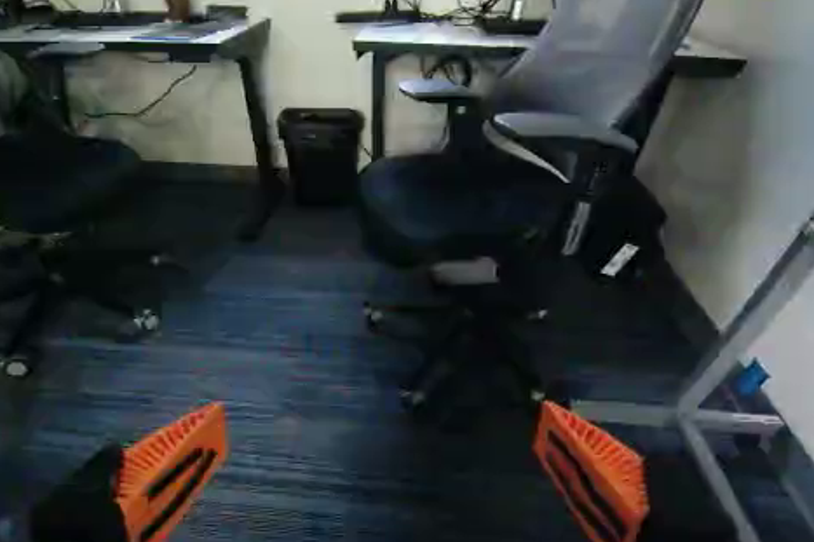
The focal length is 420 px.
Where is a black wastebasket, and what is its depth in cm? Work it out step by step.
Pixel: (325, 159)
Opposite edges: (288, 157), (358, 157)
Size in the image = 358 - 288 = 70 px
Real size ≈ 31.7 cm
Distance = focal length * real size / size in the image = 420 * 31.7 / 70 = 190.2 cm
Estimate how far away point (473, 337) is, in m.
1.37
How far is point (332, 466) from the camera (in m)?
1.04
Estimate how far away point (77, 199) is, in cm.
105.2
